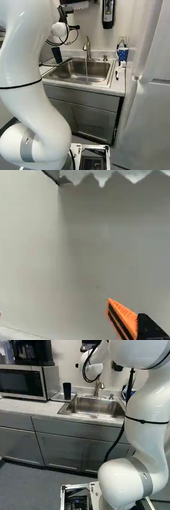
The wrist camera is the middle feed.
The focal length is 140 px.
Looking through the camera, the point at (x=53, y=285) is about 34.4 cm away.
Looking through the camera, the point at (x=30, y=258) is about 33.3 cm away.
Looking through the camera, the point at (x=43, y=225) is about 31.3 cm away.
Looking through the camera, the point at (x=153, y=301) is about 33.0 cm away.
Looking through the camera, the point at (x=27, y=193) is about 30.1 cm away.
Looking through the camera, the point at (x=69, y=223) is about 30.7 cm away.
